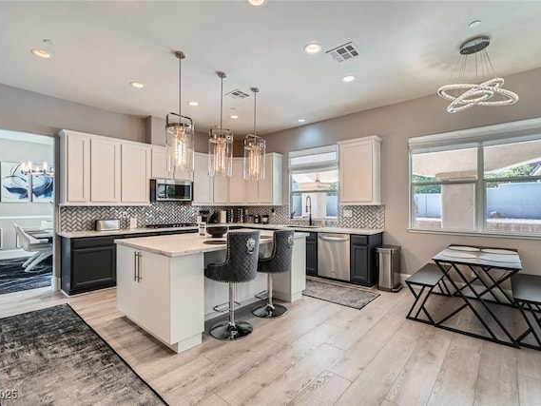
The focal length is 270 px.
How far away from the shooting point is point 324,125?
214 inches

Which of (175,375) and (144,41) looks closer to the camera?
(175,375)

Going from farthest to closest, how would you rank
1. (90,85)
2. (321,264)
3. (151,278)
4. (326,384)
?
(321,264)
(90,85)
(151,278)
(326,384)

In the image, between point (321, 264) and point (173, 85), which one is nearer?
point (173, 85)

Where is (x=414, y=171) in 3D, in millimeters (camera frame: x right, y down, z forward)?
(2374, -519, 4463)

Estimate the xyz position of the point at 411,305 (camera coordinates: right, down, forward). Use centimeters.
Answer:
(185, 135, 354)

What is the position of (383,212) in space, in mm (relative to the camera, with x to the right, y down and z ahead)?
(1975, 166, 4705)

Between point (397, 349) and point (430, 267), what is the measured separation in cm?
163

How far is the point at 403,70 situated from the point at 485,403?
3429mm

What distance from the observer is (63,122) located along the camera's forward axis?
427 cm

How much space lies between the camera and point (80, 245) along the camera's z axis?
12.6 ft

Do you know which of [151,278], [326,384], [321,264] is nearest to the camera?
[326,384]

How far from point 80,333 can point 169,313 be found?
1.21 m

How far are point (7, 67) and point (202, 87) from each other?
7.64 ft

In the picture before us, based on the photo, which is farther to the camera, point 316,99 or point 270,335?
point 316,99

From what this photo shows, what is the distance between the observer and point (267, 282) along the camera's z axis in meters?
3.51

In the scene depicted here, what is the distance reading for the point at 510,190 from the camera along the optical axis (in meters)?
3.71

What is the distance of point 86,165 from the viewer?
423 centimetres

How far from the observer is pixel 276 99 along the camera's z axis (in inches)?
170

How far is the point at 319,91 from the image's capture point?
4050mm

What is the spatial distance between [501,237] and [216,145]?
3.98 m

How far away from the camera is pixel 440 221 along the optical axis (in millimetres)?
4216

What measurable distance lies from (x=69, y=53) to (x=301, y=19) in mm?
2559
